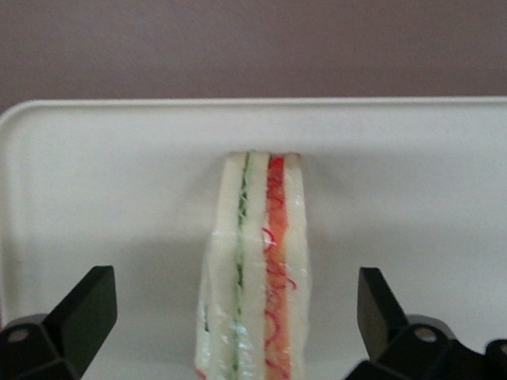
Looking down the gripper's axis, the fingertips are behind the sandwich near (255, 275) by 3.7 cm.
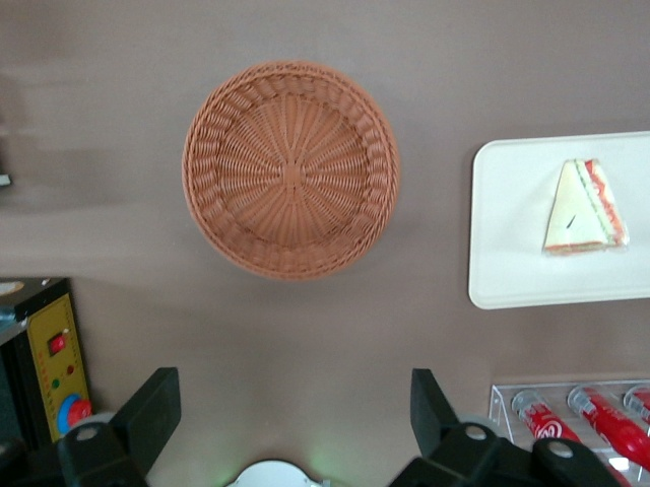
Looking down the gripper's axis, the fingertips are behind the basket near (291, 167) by 43.0 cm.
